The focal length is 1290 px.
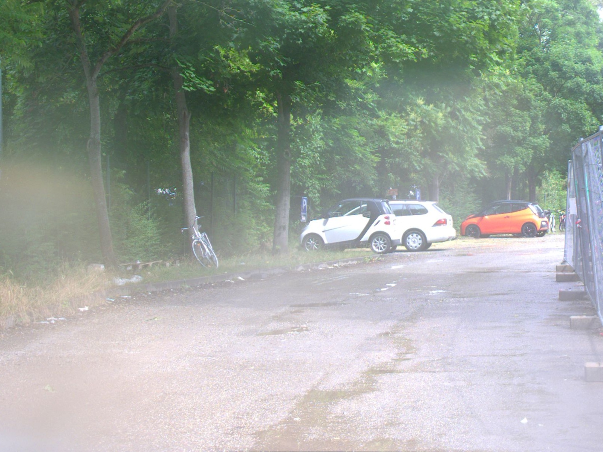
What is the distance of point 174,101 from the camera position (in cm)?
2668

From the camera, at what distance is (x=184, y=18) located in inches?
937

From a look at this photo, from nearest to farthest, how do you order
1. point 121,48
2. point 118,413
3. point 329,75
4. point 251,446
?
1. point 251,446
2. point 118,413
3. point 121,48
4. point 329,75

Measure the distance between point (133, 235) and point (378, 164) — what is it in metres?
21.0

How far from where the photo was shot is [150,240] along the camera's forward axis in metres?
24.4

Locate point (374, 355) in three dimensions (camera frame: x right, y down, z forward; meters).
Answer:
(0.71, 1.25, 12.60)

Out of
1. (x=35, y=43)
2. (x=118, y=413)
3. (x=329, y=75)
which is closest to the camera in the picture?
(x=118, y=413)

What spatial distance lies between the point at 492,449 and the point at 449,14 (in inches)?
781

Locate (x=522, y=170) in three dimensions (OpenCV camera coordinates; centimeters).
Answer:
(1037, -259, 6031)

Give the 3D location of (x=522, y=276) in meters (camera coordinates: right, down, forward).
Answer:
(3.81, 0.87, 22.18)

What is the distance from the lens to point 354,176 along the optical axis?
43.3 metres

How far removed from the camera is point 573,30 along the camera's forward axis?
63.7 meters

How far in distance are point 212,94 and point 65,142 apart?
3.15 metres

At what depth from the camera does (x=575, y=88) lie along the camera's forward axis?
2645 inches

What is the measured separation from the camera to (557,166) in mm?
65482

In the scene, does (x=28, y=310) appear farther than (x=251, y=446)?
Yes

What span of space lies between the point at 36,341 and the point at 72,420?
15.8ft

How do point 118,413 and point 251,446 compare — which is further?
point 118,413

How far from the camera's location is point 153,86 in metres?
26.6

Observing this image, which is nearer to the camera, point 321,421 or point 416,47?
point 321,421

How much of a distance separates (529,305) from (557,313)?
3.71 ft

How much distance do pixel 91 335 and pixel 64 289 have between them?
3.23m

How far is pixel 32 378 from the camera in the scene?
432 inches
